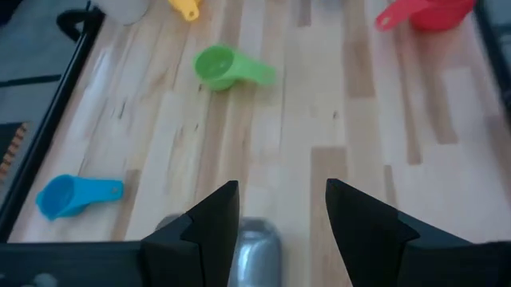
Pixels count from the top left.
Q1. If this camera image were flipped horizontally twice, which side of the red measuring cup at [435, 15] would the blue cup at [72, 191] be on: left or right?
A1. left

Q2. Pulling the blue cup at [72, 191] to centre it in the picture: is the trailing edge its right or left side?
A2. left

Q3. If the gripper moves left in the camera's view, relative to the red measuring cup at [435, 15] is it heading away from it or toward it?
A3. away from it

